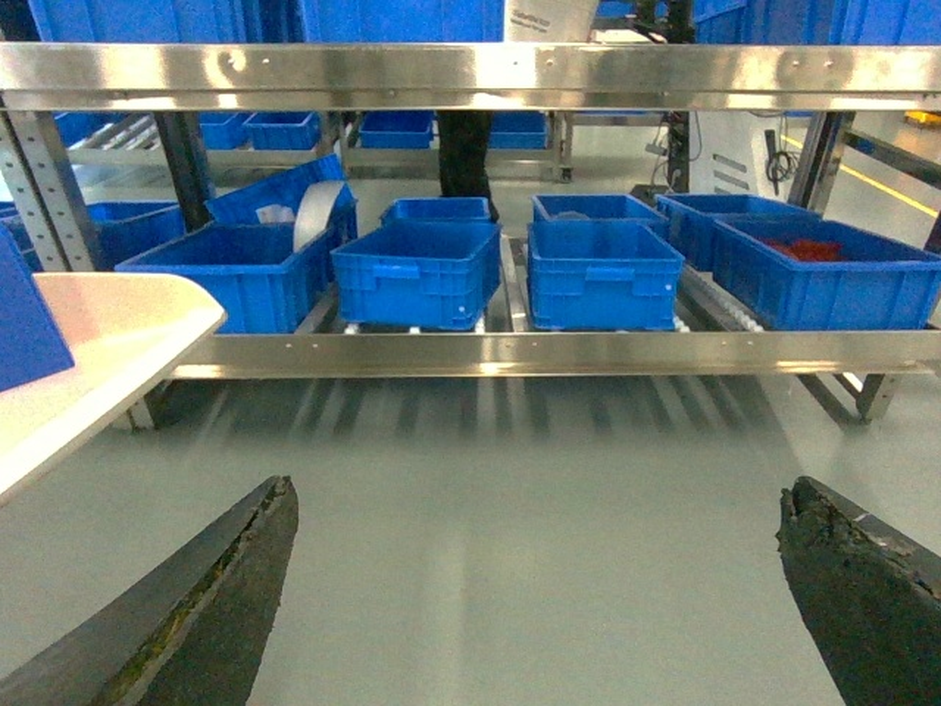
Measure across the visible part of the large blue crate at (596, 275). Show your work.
Actual span ≈ 32.5 cm
Opposite edges: (530, 275), (680, 275)
Apparent span = 680 - 530 = 150 px
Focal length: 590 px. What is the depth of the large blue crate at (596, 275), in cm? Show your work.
Depth = focal length × actual span / apparent span = 590 × 32.5 / 150 = 127.8 cm
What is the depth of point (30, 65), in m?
0.988
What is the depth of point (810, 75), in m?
1.015
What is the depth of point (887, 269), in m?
1.253
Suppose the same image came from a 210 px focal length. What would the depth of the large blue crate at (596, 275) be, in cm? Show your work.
Depth = focal length × actual span / apparent span = 210 × 32.5 / 150 = 45.5 cm
